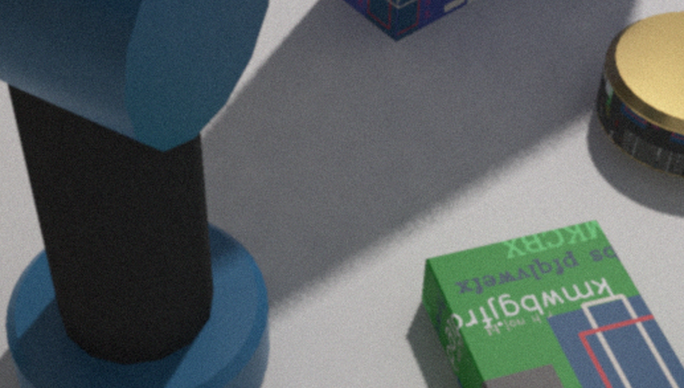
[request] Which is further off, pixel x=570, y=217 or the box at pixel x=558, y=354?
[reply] Pixel x=570, y=217
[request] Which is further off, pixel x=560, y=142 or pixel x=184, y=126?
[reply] Pixel x=560, y=142
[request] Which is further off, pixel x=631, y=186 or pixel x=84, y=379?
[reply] Pixel x=631, y=186
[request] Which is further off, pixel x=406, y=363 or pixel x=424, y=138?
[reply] Pixel x=424, y=138
